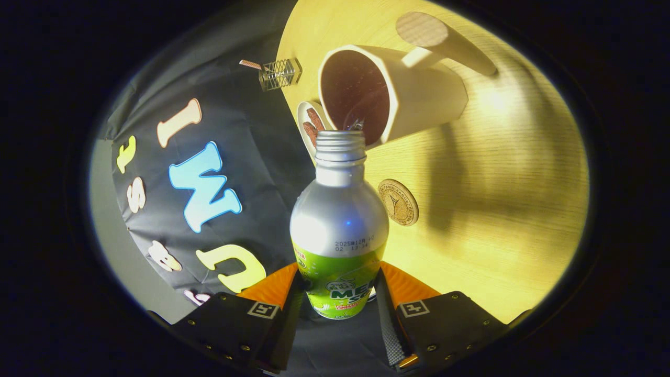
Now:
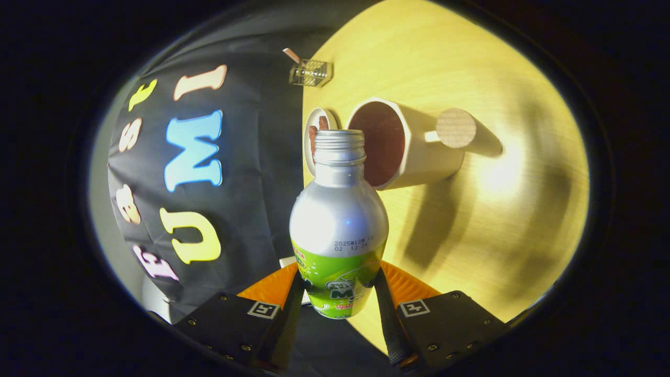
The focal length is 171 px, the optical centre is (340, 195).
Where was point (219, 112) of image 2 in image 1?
[211, 143]
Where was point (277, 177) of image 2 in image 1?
[295, 184]
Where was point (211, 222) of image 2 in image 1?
[247, 248]
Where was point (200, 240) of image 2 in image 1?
[243, 268]
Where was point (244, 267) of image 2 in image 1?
hidden
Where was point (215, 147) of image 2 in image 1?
[223, 177]
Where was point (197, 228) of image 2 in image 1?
[236, 257]
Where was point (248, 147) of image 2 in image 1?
[254, 165]
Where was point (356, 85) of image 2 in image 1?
hidden
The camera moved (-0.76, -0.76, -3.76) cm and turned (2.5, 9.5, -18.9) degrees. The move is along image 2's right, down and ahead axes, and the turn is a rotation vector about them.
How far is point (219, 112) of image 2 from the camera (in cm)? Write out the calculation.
Match in image 1: (211, 143)
Lens distortion: too large to triangulate
Depth by eye ≈ 49.2 cm
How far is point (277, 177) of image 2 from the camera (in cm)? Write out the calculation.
Match in image 1: (295, 184)
Lens distortion: small
With the camera's turn undone = (295, 184) rotated by (-2.5, -9.5, 18.9) degrees = (269, 171)
Parallax in x = 269 - 277 = -8 px, too small to triangulate
Depth by eye ≈ 66.6 cm
